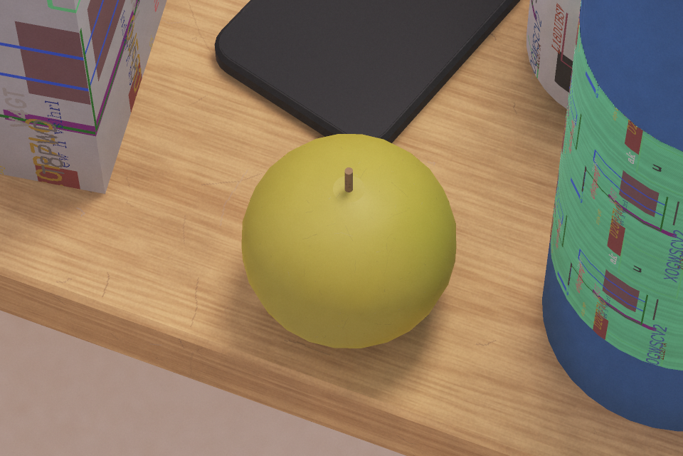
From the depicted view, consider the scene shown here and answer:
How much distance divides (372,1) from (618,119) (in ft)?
0.694

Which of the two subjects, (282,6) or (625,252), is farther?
(282,6)

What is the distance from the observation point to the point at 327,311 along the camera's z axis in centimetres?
75.7

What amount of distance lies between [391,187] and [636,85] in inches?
5.21

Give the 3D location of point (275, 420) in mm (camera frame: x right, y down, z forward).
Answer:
(-43, 125, 1622)

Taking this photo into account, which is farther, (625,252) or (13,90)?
(13,90)

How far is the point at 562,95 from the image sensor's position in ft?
2.734

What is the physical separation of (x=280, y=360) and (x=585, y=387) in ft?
0.317

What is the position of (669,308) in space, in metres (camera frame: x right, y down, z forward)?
(0.094, 0.023, 0.720)

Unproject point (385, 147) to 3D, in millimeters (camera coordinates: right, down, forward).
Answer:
(13, -25, 771)

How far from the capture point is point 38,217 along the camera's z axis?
82.4 cm

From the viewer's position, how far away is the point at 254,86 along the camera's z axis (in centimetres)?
84.5

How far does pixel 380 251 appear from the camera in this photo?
2.464 feet

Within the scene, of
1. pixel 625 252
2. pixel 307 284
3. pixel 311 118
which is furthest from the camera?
pixel 311 118

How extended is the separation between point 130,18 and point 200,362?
0.374ft

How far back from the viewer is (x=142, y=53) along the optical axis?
0.844 meters

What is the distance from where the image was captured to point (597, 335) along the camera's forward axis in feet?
2.480

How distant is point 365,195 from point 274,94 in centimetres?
9.7

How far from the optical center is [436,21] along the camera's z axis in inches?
33.60

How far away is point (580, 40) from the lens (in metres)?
0.670

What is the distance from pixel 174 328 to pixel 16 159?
78mm

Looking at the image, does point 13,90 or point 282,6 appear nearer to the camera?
point 13,90

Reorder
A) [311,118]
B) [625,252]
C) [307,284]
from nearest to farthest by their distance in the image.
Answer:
[625,252] → [307,284] → [311,118]
